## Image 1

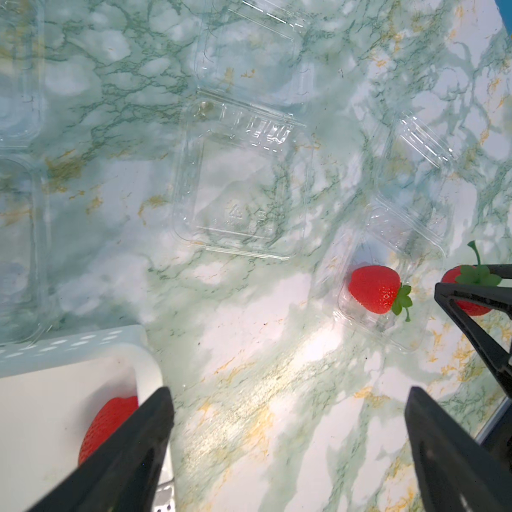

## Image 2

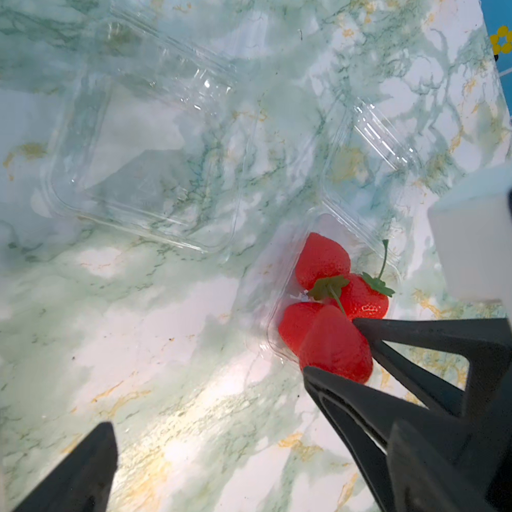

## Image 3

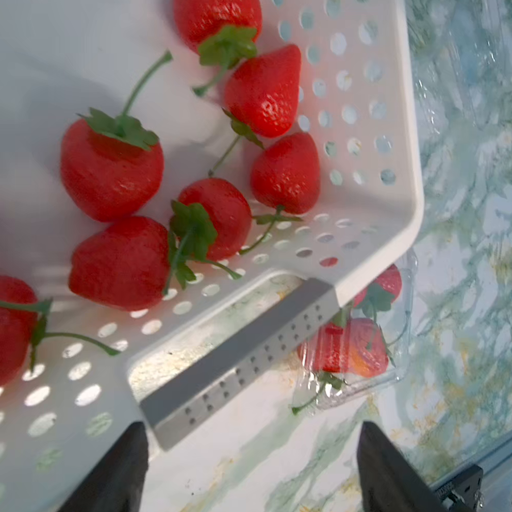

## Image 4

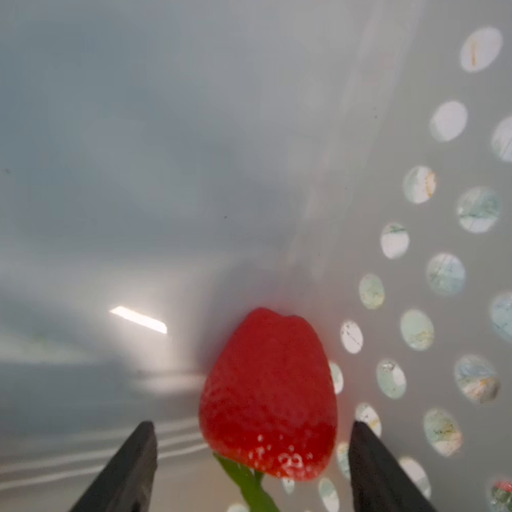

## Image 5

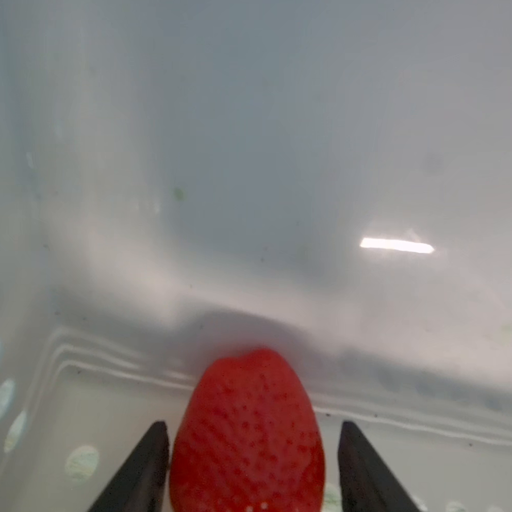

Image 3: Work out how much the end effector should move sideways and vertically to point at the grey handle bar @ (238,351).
Left: 2 mm; up: 2 mm.
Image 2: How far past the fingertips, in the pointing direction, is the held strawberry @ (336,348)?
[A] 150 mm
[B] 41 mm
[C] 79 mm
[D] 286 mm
C
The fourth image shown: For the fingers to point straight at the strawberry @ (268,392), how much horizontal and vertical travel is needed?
Right: 6 mm; up: 11 mm.
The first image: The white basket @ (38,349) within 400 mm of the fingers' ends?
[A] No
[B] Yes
B
